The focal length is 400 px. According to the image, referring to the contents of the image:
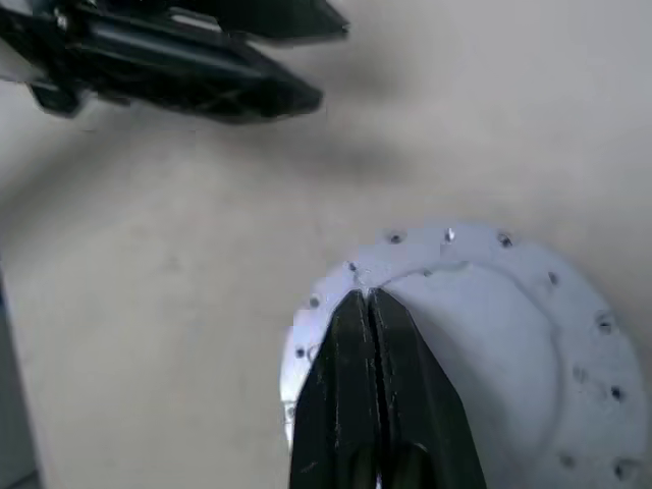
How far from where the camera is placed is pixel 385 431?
2.48 inches

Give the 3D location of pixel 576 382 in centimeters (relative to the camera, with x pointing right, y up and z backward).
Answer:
(5.6, -3.0, -8.7)

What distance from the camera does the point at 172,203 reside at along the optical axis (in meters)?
0.208

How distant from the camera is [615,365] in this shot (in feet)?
0.287

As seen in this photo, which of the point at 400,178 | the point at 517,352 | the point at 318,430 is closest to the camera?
the point at 318,430

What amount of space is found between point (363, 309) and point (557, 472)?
0.051 metres

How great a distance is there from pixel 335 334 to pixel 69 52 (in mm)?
105

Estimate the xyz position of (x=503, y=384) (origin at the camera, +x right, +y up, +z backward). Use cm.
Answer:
(4.1, -3.1, -8.8)

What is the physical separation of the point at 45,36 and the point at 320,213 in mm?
110

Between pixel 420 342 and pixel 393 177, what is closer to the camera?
pixel 420 342

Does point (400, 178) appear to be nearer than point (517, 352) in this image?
No

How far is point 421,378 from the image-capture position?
0.068m

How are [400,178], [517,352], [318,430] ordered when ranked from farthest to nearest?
[400,178] → [517,352] → [318,430]

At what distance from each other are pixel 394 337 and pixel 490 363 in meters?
0.029

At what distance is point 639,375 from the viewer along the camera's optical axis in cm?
8.6

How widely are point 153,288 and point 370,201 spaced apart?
11.0 cm

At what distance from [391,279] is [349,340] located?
0.033 meters

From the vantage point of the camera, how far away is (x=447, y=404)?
0.214 feet

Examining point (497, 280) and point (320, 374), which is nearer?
point (320, 374)

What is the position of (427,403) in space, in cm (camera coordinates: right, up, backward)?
(1.7, -2.5, -6.4)

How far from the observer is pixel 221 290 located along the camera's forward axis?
0.178 meters

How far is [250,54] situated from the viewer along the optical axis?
0.108 m

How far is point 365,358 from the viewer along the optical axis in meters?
0.073
